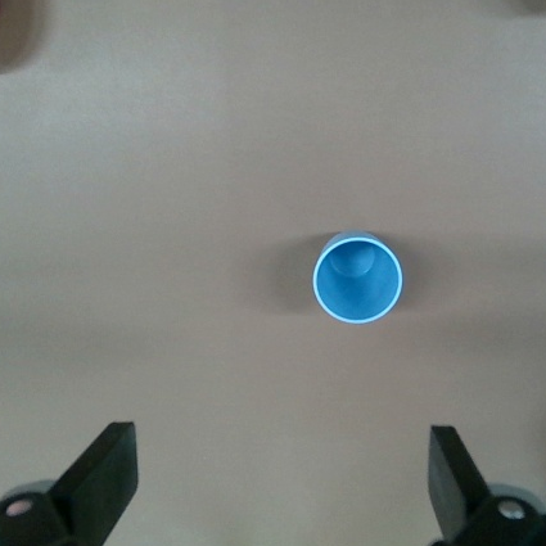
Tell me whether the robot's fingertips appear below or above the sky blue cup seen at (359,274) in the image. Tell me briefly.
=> The robot's fingertips appear below the sky blue cup seen at (359,274) in the image.
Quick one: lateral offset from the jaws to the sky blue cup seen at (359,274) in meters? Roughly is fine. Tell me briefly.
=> It comes to 0.06m to the right.
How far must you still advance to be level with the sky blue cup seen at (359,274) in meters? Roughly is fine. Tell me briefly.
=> Approximately 0.38m.
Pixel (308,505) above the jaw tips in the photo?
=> No.
